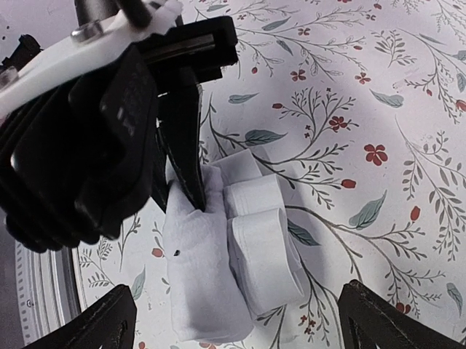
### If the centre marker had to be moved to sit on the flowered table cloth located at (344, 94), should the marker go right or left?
Right

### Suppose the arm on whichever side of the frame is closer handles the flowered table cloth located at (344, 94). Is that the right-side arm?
Yes

